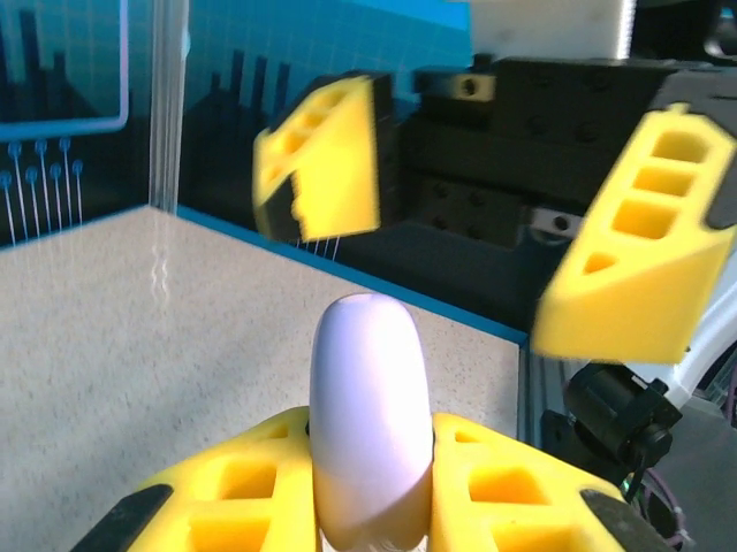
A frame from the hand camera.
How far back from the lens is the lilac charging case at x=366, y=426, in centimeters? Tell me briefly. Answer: Roughly 6.5 cm.
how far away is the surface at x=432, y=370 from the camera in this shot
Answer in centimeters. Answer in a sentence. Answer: The camera is 58.9 cm from the surface at x=432, y=370.
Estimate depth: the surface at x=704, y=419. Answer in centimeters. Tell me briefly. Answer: Estimated at 64.1 cm.
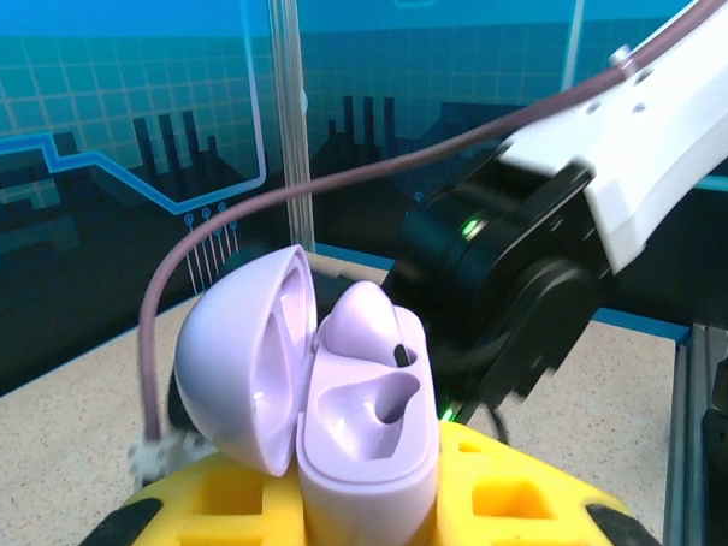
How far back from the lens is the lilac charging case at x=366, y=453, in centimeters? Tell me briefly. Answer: Roughly 6.6 cm.
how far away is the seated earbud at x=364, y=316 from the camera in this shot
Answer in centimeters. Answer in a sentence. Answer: The camera is 7.9 cm from the seated earbud at x=364, y=316.
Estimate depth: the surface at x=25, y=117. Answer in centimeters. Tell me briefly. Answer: Estimated at 56.8 cm.
